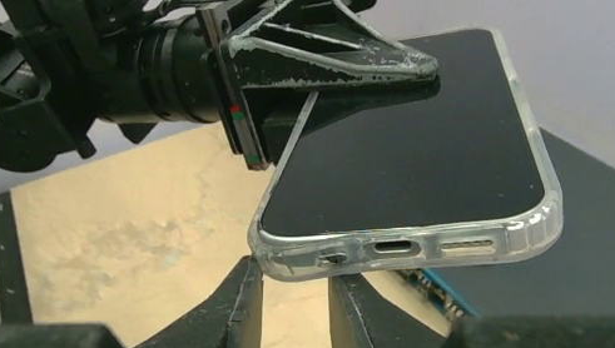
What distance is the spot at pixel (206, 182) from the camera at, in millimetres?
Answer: That's 725 millimetres.
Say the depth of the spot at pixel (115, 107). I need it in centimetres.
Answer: 29.6 centimetres.
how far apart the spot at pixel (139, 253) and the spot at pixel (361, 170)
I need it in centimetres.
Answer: ~53.1 centimetres
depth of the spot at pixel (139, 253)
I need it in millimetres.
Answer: Maybe 632 millimetres.
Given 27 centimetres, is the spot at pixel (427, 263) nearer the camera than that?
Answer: Yep.
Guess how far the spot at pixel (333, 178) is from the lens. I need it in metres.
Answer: 0.152 metres from the camera.
